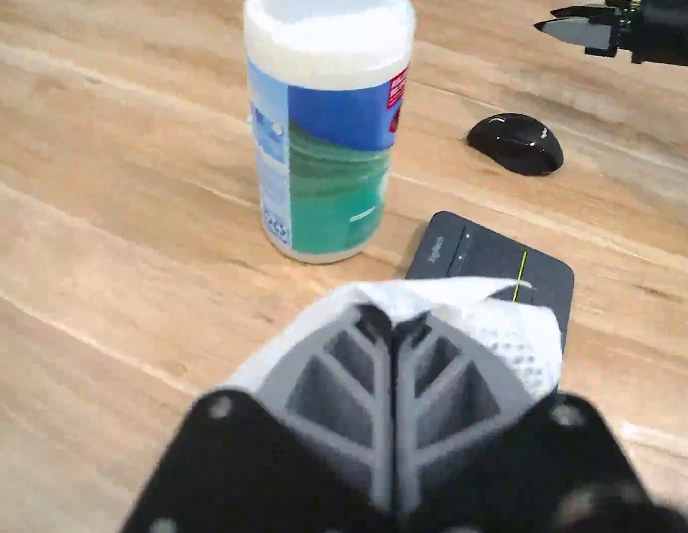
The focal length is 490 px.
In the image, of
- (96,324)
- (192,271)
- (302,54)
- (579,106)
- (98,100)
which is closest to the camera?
(302,54)

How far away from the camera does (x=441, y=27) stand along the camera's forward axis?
0.666 metres

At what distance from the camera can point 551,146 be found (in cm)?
48.4

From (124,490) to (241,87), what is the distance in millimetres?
423

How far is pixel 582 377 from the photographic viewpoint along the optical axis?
0.376m

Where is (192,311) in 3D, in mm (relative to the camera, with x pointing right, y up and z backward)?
(-119, -37, -392)

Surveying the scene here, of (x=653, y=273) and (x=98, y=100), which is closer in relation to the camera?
(x=653, y=273)

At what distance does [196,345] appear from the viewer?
0.376 metres

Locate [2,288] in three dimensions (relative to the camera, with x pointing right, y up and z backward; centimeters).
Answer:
(-28.0, -2.4, -39.0)

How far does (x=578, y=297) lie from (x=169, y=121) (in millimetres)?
448

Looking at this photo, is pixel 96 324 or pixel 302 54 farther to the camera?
pixel 96 324

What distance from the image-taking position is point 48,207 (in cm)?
43.8

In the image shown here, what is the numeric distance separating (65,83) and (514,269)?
0.537 meters

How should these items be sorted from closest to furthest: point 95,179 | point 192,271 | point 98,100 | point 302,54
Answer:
point 302,54 < point 192,271 < point 95,179 < point 98,100

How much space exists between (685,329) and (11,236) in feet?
1.986

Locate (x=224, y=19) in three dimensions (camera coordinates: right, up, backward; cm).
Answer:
(-17.3, 33.9, -63.5)

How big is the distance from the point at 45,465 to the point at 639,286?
1.638 ft

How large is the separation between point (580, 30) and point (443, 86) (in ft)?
0.613

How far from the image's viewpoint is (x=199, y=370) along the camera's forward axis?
1.205 feet

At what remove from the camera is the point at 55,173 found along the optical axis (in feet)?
1.509

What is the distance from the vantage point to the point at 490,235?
1.404ft

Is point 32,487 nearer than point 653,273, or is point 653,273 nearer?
point 32,487

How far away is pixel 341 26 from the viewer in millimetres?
259
